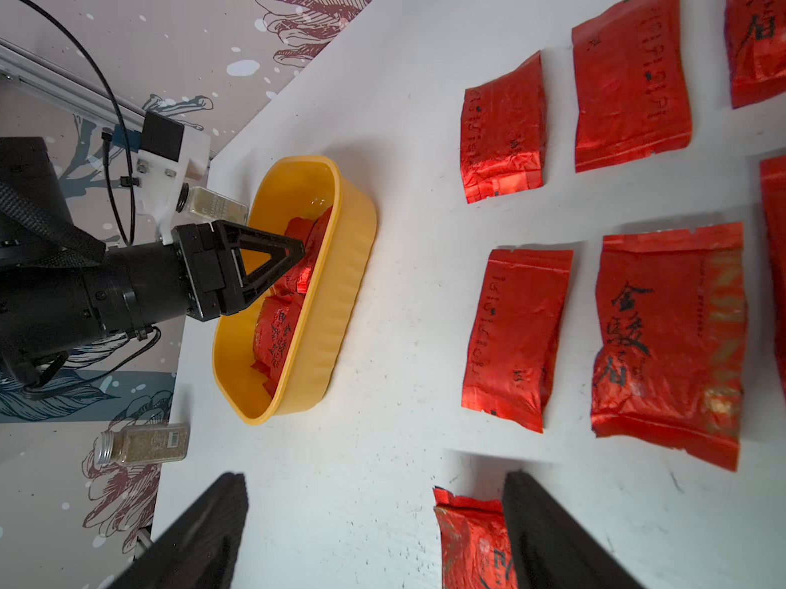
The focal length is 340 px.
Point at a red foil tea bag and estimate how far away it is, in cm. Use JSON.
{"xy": [672, 303], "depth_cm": 15.6}
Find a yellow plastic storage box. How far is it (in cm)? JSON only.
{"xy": [305, 186], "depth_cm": 39.6}
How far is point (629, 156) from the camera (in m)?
0.195
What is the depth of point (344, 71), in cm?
43.9
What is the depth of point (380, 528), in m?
0.271
